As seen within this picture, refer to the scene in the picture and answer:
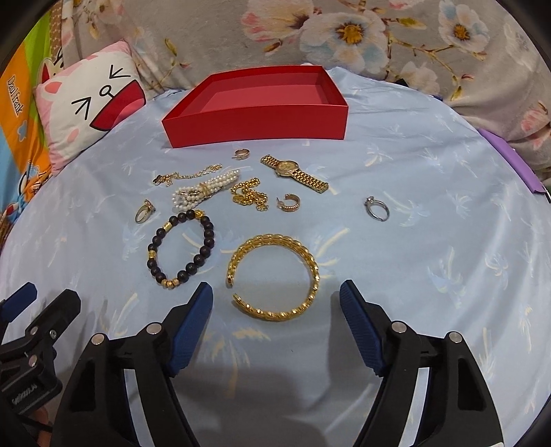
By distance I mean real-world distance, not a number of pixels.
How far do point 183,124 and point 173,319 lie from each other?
248 millimetres

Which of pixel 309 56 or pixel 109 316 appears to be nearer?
pixel 109 316

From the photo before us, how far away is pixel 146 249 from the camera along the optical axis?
0.153 m

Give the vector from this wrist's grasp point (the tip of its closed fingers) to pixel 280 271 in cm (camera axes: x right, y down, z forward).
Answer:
(0.1, -1.0, 0.9)

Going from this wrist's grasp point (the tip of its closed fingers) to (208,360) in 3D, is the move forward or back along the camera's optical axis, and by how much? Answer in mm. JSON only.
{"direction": "back", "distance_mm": 28}

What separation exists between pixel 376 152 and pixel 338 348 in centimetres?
22.2

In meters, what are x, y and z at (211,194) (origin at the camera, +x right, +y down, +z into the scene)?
(-0.061, -0.035, 0.191)

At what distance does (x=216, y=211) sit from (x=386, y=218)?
144mm

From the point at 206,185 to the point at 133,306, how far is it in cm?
12.1

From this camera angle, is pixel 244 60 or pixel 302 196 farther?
pixel 244 60

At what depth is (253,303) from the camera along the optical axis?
12.4 cm

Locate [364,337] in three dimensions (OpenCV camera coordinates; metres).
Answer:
(0.037, 0.046, 0.078)

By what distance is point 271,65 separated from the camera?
44.2 cm

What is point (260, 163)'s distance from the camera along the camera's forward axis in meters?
0.219

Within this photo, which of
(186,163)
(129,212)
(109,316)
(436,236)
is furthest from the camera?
(186,163)

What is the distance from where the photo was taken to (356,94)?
34.3cm

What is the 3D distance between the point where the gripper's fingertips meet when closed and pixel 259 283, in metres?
0.013

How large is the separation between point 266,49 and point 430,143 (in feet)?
1.472

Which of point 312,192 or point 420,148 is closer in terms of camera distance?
point 312,192

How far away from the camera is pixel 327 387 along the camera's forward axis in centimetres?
9.0

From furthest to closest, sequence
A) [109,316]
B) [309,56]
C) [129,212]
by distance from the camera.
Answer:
[309,56] > [129,212] > [109,316]

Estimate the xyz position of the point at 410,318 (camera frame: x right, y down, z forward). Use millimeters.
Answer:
(85, 56, 108)

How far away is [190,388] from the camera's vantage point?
3.53 inches

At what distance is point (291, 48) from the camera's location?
1.286ft

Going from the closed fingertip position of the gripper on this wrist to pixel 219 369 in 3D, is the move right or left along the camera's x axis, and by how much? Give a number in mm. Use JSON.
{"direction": "left", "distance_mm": 34}

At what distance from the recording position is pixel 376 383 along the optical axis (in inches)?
3.41

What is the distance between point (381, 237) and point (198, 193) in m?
0.158
